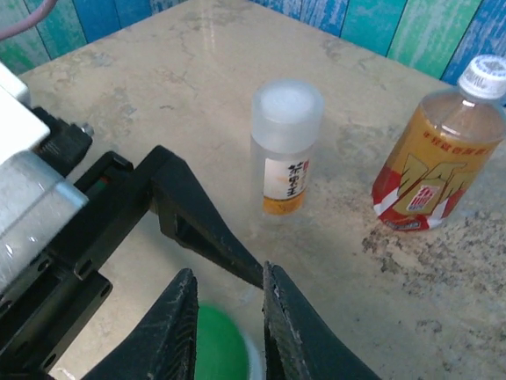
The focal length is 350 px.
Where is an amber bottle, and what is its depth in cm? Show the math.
Pixel: (437, 160)
Endpoints: (411, 117), (482, 168)
Span in the image = sqrt((482 - 411)^2 + (168 - 117)^2) = 87 px
Physical span ≈ 6.9 cm
Distance = focal length * physical span / span in the image = 350 * 6.9 / 87 = 27.8 cm
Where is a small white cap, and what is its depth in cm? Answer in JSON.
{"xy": [484, 73], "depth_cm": 23.7}
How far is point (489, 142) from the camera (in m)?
0.259
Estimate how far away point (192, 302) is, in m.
0.089
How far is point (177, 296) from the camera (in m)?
0.074
